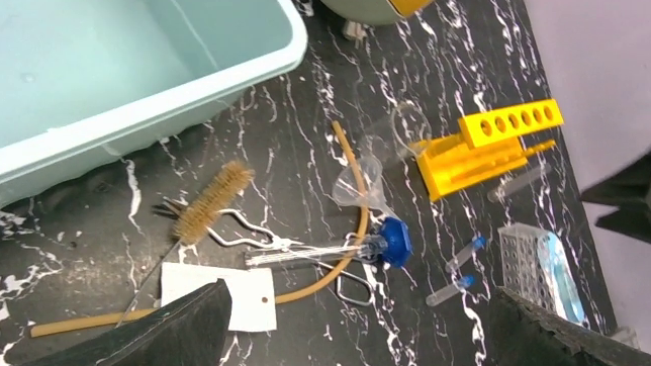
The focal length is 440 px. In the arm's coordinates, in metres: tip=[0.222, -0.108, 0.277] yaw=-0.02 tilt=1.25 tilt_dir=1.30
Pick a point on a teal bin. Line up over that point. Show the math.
Teal bin: pixel (88, 67)
Spot straight below the gripper: (166, 328)
Gap right in the picture ≈ -0.088 m
Gap up in the picture ≈ 0.209 m
Picture right, in the arm's axes = (cos(yaw), sin(yaw)) = (cos(-0.02), sin(-0.02)) = (1.000, -0.020)
Picture up, in the arm's axes = (-sin(yaw), cos(yaw)) = (0.020, 1.000)
Move = gap right × picture right + gap up × picture up = -0.088 × (1.000, -0.020) + 0.209 × (0.020, 1.000) = (-0.084, 0.211) m
Target = tip + move = (0.222, -0.108) + (-0.084, 0.211) = (0.138, 0.103) m
Distance to move = √((-0.084)² + 0.211²) = 0.227 m
Lined up before the move (within 0.02 m)? 0.227 ≥ 0.02, so no
